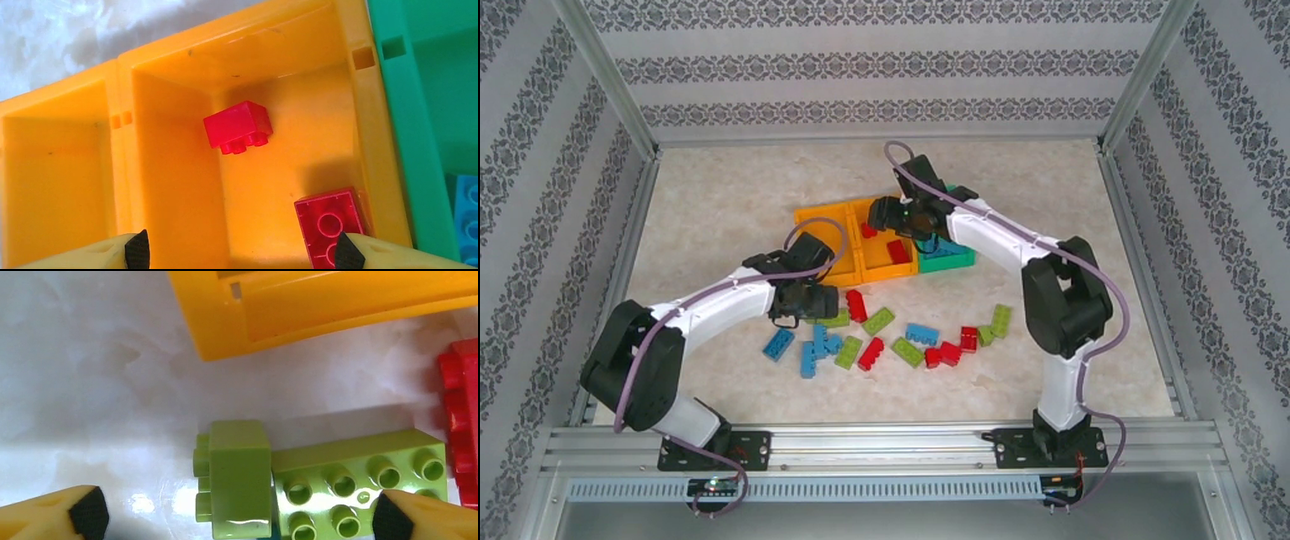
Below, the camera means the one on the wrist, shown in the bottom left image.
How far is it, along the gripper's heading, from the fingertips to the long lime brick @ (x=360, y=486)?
2.2 centimeters
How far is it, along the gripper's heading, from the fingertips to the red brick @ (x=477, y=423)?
2.4 centimeters
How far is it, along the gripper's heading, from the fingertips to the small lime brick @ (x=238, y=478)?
1.1 centimeters
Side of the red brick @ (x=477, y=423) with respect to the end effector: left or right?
Right
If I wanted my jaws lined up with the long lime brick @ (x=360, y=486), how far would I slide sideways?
4.4 centimeters to the right
